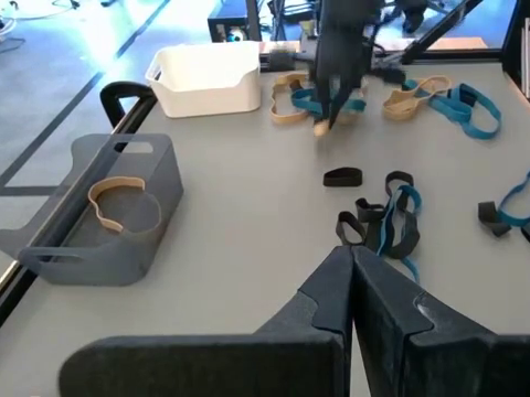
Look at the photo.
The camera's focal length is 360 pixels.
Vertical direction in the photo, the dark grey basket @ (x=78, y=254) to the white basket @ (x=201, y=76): up.
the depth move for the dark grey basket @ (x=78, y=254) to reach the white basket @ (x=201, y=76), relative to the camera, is farther
